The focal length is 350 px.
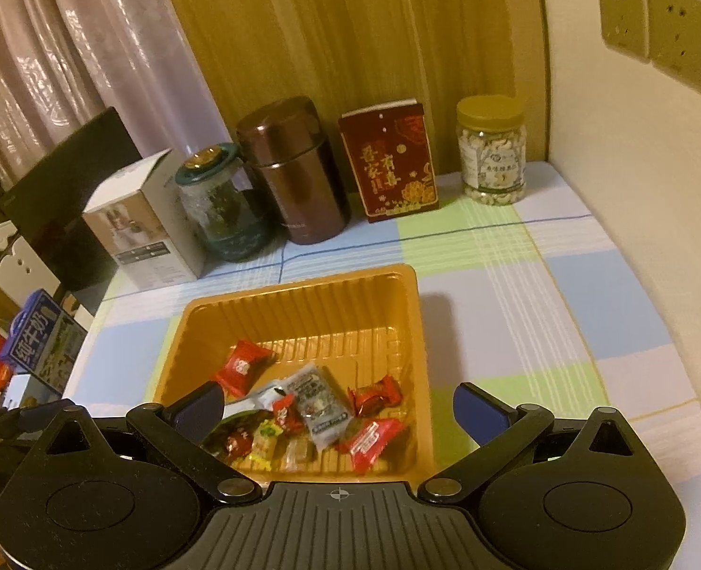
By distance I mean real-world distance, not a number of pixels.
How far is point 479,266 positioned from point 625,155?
242 millimetres

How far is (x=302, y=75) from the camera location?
0.43 m

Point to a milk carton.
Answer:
(37,337)

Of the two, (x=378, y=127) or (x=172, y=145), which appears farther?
(x=172, y=145)

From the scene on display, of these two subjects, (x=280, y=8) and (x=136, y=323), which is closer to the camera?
(x=280, y=8)

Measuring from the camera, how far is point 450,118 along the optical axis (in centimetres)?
48.0

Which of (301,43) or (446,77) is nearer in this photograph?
(301,43)

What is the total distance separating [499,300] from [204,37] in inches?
20.17

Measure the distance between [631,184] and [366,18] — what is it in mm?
393

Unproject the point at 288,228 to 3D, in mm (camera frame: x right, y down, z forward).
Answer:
(-89, -82, 501)

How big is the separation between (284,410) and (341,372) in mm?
74

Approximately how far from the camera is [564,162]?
0.47 meters

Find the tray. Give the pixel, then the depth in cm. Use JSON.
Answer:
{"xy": [294, 289], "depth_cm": 36.6}

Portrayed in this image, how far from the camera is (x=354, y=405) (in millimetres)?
316

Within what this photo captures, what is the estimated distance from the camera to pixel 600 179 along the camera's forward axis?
0.38m

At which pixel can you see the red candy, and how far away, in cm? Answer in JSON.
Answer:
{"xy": [243, 365], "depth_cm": 36.3}

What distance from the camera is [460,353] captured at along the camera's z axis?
13.26 inches

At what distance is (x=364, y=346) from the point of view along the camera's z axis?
0.37 meters

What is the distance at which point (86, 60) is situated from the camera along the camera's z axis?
0.91 metres

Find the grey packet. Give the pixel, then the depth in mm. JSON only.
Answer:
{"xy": [316, 399], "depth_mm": 317}

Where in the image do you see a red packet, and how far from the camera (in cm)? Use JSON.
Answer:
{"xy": [370, 441], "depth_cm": 25.4}

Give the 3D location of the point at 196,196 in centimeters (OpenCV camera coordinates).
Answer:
(-20.7, -12.2, 43.6)
